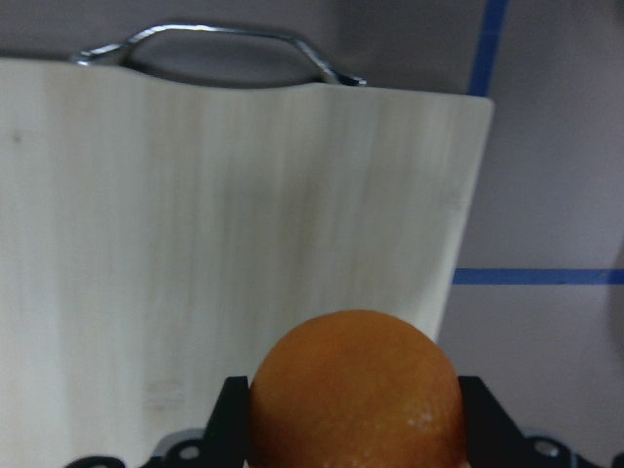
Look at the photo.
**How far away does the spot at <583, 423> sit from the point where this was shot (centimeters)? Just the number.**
31

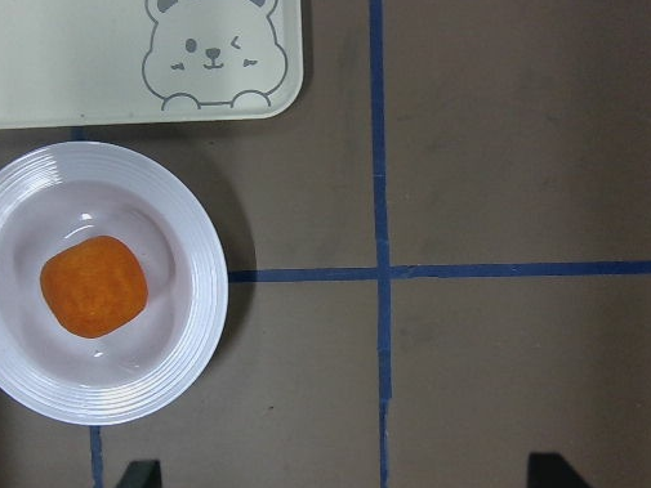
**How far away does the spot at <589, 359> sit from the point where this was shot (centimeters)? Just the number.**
47

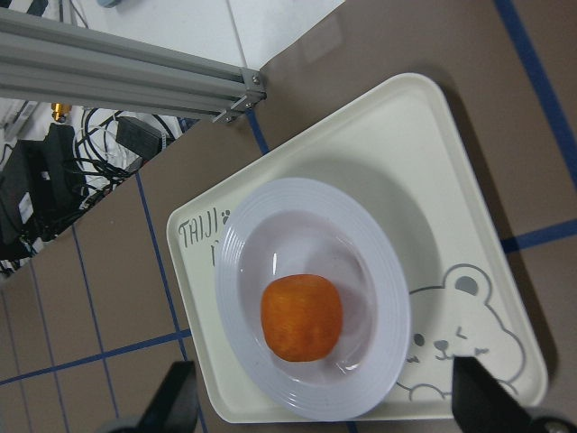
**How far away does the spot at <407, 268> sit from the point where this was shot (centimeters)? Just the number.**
35

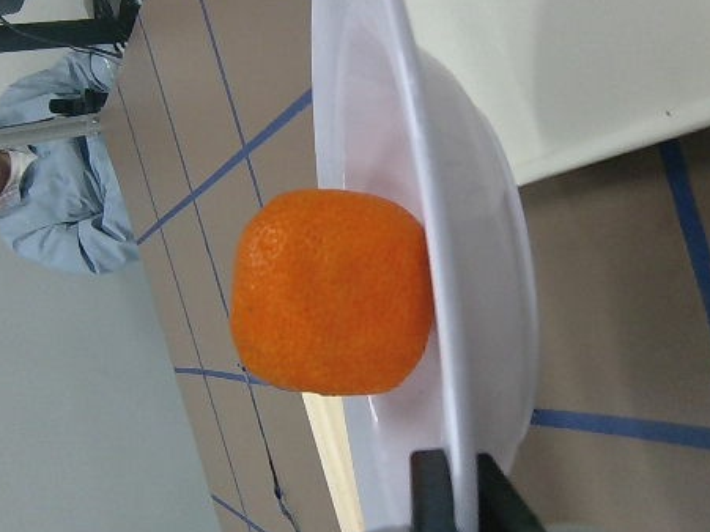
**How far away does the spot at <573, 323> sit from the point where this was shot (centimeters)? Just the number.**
35

